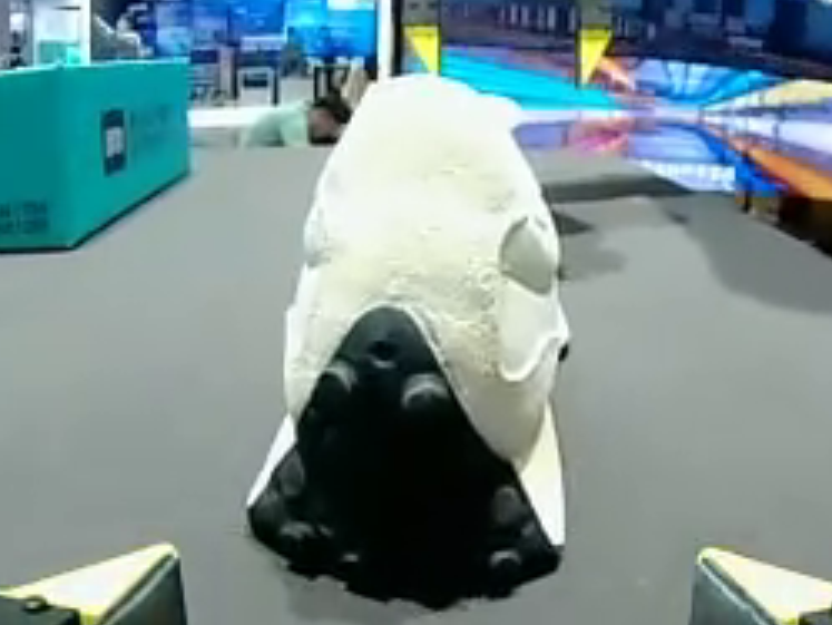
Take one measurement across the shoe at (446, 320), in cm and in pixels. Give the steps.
Physical size ≈ 13.0 cm
Endpoints: (390, 592), (493, 98)
Apparent size = √((493 - 390)² + (592 - 98)²) = 505 px
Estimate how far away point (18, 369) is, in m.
0.29
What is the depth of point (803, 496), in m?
0.22
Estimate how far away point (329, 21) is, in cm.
531.6
